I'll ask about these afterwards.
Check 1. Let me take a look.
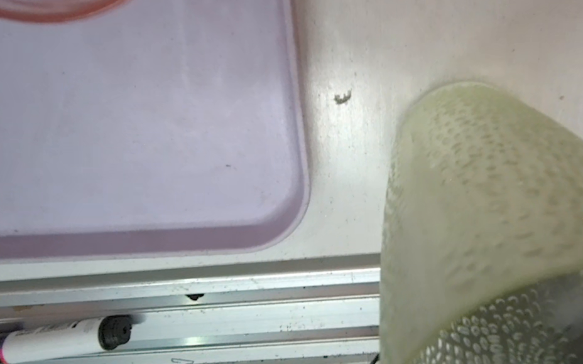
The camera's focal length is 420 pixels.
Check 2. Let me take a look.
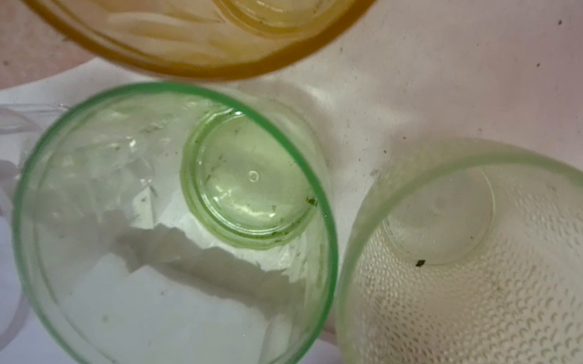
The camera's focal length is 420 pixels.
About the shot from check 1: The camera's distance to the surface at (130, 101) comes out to 181 mm.
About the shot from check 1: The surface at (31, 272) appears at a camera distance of 238 mm.
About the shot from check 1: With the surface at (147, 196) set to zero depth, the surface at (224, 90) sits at -29 mm.
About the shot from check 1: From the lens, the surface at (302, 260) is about 213 mm away.
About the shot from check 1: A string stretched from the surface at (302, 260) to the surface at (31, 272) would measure 137 mm.
